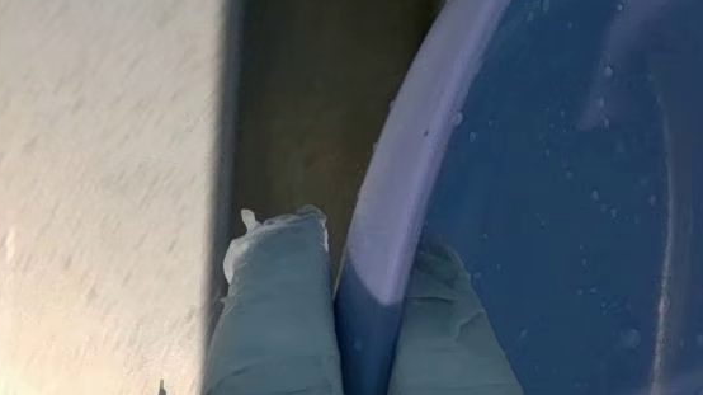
When you look at this picture and think about how far things are from the camera, which would you say is nearer, pixel column 216, row 109 or pixel column 326, row 18? Tell me briefly.
Answer:
Pixel column 216, row 109 is nearer.
What distance separates pixel column 193, row 125 from the camera? Tell me briefly.
Answer:
Its depth is about 34.5 centimeters.
What depth would a depth sensor at the camera report for pixel column 220, row 147? Tell me briefly.
Answer:
35.0 centimeters from the camera.
I want to know how far pixel column 210, row 262 is from the camera. Tell me briefly.
Answer:
I'd estimate 34.2 centimeters.
Determine the distance from pixel column 210, row 262 to pixel column 5, row 264. Tell me briefly.
Answer:
The distance is about 12.0 centimeters.
